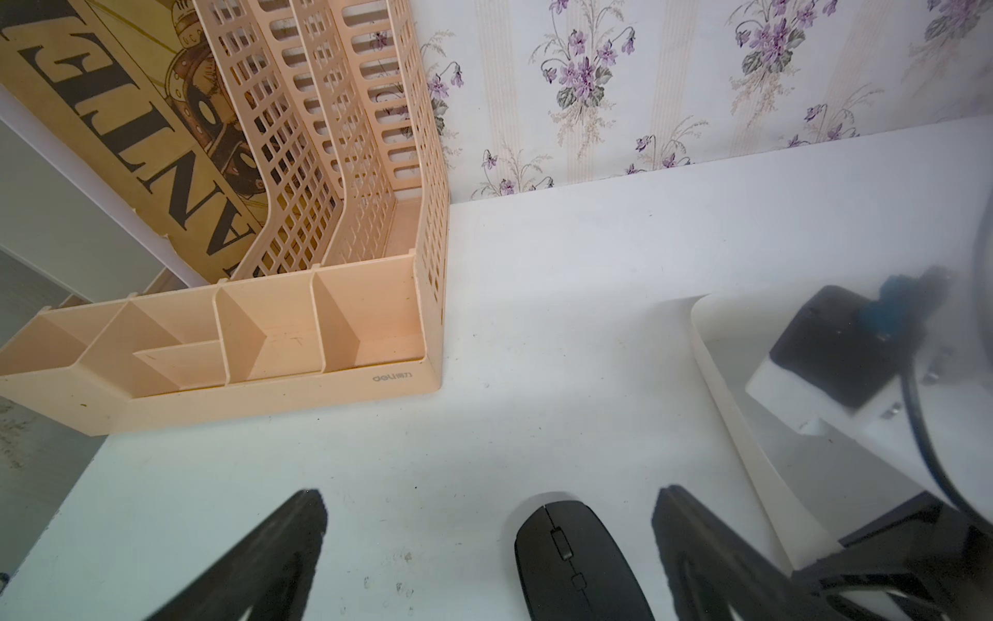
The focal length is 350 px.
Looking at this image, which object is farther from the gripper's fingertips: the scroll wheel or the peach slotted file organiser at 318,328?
peach slotted file organiser
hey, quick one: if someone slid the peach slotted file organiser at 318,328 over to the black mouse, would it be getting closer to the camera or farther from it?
closer
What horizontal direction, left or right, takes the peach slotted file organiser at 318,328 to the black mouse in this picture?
right
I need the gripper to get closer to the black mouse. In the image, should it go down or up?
down
